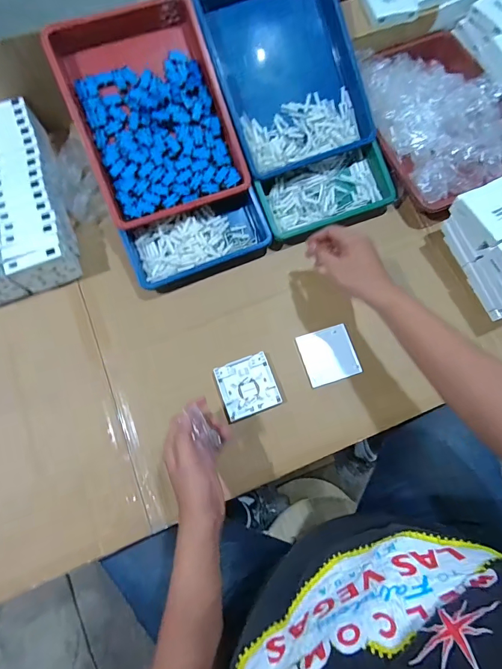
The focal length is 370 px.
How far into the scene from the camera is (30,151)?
604mm

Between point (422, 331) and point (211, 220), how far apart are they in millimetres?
389

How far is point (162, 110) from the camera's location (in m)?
0.582

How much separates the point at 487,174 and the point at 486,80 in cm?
16.9

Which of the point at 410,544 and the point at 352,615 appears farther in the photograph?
the point at 410,544

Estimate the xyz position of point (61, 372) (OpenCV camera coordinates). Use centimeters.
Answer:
(-31.2, 6.2, 62.1)

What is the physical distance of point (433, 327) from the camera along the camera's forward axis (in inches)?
17.62

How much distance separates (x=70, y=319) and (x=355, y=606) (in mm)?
563

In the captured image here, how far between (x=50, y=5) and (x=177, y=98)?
6.498 feet

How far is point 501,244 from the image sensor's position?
532mm

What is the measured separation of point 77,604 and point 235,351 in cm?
108.7

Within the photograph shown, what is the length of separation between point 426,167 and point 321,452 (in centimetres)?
53.3

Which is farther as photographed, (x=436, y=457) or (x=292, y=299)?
(x=292, y=299)

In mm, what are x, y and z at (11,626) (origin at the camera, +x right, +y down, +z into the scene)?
(-701, 851, 1146)

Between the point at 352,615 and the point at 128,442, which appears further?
the point at 128,442

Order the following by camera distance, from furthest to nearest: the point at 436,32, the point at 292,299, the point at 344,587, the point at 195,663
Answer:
1. the point at 436,32
2. the point at 292,299
3. the point at 195,663
4. the point at 344,587

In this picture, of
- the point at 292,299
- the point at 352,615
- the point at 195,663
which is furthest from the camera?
the point at 292,299

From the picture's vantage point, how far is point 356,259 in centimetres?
50.4

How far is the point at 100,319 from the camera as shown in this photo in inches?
24.97

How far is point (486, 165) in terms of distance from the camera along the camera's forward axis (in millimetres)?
656

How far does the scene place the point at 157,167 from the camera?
60.8 cm

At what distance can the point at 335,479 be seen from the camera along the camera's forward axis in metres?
1.254

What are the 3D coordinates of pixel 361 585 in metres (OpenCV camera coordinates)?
(0.093, 0.211, 0.325)
